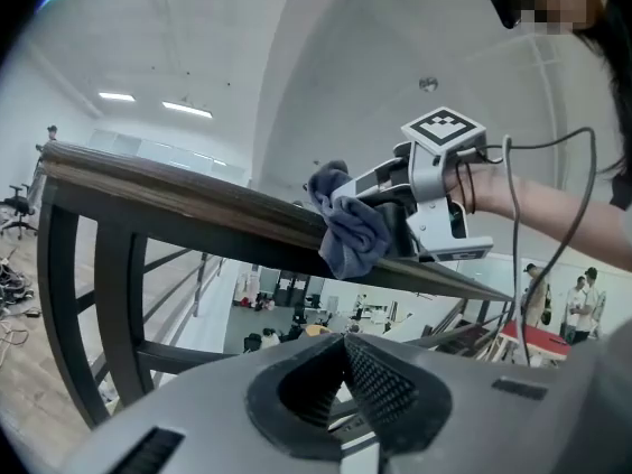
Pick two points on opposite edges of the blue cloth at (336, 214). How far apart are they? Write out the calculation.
Physical size ≈ 13.8 cm
Opposite edges: (311, 178), (372, 266)
Apparent size = sqrt((372 - 311)^2 + (266 - 178)^2) = 107 px
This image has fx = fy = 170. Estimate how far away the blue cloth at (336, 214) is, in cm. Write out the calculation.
Distance = focal length * physical size / apparent size = 170 * 13.8 / 107 = 21.9 cm
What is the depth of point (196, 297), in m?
1.154
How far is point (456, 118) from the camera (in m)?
0.136
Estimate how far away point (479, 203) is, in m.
0.146
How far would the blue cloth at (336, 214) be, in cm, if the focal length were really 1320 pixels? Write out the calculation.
Distance = focal length * physical size / apparent size = 1320 * 13.8 / 107 = 170.2 cm
